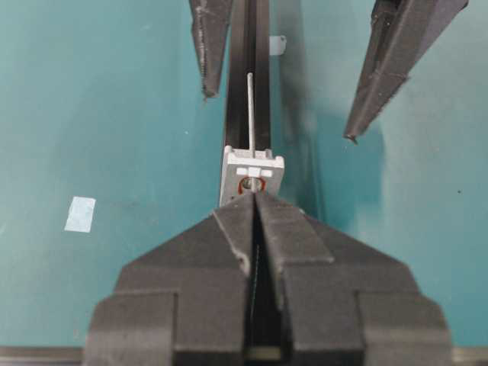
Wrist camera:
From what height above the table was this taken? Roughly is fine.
191 mm.
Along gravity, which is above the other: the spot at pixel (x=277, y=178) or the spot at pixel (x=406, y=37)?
The spot at pixel (x=406, y=37).
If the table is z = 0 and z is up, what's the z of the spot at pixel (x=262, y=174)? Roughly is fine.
60 mm.
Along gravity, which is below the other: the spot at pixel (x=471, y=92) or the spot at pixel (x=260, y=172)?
The spot at pixel (x=471, y=92).
